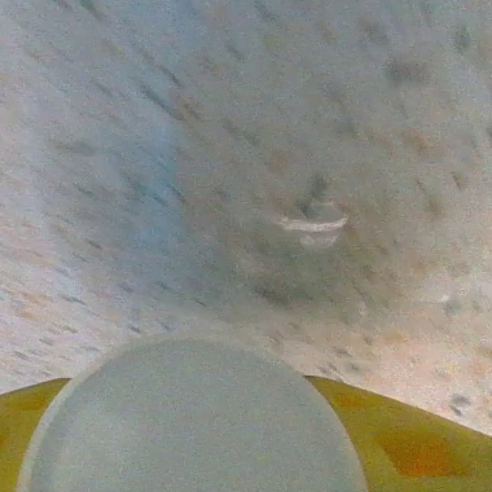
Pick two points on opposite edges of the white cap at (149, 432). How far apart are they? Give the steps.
Real size: about 3.9 cm
Edge pixels: (35, 432), (345, 432)
Apparent size = 345 - 35 = 310 px
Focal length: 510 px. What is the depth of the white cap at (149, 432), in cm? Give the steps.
Depth = focal length * real size / apparent size = 510 * 3.9 / 310 = 6.4 cm
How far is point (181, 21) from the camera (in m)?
0.072
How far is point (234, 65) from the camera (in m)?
0.073
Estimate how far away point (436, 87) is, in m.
0.064
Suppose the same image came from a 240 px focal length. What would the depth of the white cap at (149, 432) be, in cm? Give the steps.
Depth = focal length * real size / apparent size = 240 * 3.9 / 310 = 3.0 cm
